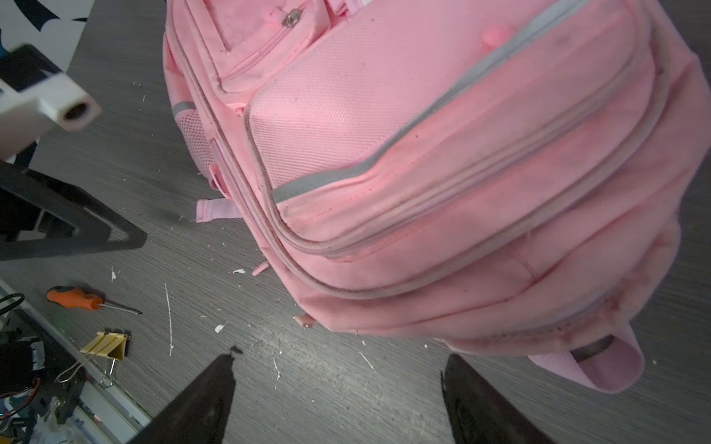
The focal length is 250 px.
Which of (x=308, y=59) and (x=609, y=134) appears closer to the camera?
(x=609, y=134)

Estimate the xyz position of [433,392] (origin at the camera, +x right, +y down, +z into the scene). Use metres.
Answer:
(0.072, 0.125, 0.195)

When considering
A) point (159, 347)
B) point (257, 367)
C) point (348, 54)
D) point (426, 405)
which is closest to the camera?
point (348, 54)

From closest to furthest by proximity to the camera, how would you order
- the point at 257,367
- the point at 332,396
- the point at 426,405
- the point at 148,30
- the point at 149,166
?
the point at 426,405 < the point at 332,396 < the point at 257,367 < the point at 149,166 < the point at 148,30

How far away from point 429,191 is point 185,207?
0.314m

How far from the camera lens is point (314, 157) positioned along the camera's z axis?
14.3 centimetres

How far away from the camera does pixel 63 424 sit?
1.044 ft

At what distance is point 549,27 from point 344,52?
3.76 inches

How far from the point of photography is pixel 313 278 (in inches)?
5.53

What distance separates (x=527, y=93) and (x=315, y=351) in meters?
0.232

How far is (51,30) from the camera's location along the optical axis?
479 millimetres

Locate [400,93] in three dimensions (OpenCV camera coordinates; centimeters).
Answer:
(3.0, -6.3, 12.9)

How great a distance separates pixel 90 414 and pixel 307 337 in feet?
1.049

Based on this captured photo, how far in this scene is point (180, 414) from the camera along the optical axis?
2.57 inches

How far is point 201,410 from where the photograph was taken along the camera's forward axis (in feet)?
0.236

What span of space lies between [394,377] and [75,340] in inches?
17.27

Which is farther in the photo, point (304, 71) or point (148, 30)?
point (148, 30)

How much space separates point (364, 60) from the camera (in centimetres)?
13.9

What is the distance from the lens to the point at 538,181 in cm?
10.6

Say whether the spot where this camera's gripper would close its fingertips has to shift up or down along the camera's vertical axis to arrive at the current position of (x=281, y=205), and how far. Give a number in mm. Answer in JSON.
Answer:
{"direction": "up", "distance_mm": 59}

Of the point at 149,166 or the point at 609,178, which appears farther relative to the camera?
the point at 149,166

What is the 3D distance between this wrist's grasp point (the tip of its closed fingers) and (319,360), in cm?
15.4

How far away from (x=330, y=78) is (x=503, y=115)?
91mm

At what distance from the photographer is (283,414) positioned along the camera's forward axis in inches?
9.16

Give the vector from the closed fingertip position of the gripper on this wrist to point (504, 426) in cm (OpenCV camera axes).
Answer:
(4.1, -0.3, -3.3)

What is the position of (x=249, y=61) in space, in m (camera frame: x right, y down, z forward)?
(-0.068, -0.109, 0.181)

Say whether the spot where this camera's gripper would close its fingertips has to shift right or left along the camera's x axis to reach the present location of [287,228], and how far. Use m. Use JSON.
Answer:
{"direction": "left", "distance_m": 0.030}
